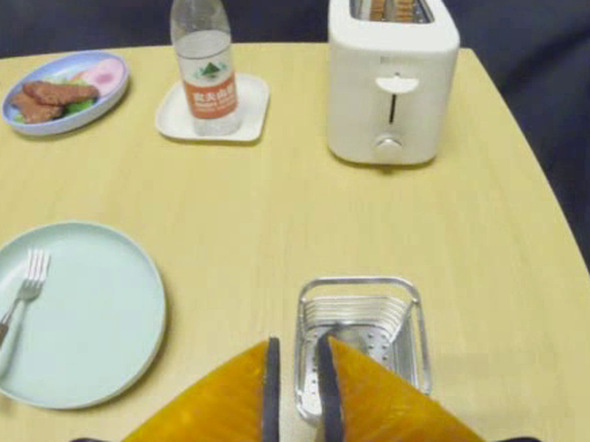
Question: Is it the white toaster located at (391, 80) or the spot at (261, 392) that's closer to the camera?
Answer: Closer: the spot at (261, 392)

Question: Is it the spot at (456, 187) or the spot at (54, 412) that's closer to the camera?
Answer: Closer: the spot at (54, 412)

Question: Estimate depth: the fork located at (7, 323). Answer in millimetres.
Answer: 323 mm or so.

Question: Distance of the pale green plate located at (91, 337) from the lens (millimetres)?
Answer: It's 337 mm away.

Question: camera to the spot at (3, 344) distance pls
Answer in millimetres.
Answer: Estimated at 321 mm.

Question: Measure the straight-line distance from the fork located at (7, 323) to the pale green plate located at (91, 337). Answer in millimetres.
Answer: It's about 86 mm.

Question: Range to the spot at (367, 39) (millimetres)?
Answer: I'd estimate 335 mm.

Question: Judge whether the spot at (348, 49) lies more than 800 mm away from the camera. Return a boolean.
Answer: False

